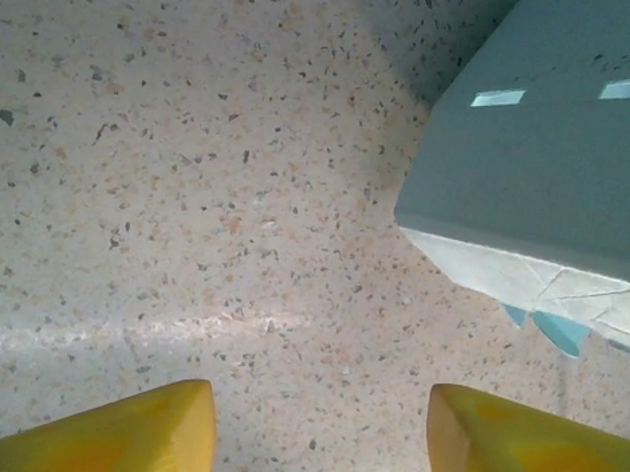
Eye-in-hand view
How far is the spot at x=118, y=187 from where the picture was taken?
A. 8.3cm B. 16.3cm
B
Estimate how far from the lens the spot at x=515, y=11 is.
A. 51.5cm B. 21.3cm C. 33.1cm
B
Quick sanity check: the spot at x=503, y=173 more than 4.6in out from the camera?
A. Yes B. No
A
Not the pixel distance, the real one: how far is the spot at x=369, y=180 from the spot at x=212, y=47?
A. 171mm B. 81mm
B
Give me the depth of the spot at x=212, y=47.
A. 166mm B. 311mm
A
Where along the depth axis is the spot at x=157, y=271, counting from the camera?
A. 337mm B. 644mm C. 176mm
C
